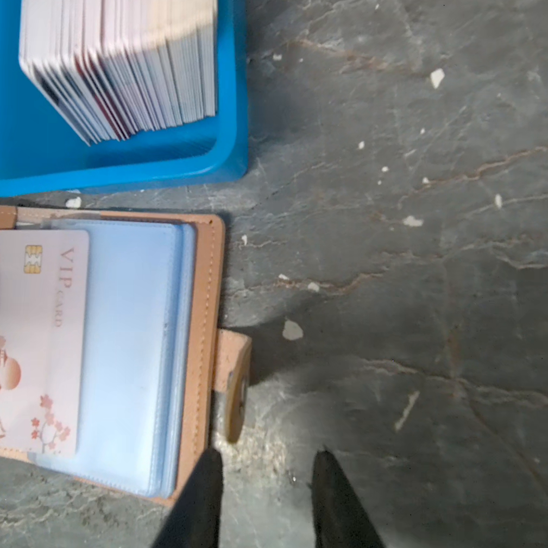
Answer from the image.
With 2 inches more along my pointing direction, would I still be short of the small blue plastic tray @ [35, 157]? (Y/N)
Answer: Y
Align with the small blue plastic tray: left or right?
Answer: The answer is left.
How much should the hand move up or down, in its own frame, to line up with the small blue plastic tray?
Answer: 2.3 inches up in the tool frame.
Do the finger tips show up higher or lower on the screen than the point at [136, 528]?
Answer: In the photo, the finger tips appear higher than the point at [136, 528].
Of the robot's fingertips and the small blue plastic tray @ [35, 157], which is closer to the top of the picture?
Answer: The small blue plastic tray @ [35, 157] is nearer the top of the picture than the robot's fingertips.
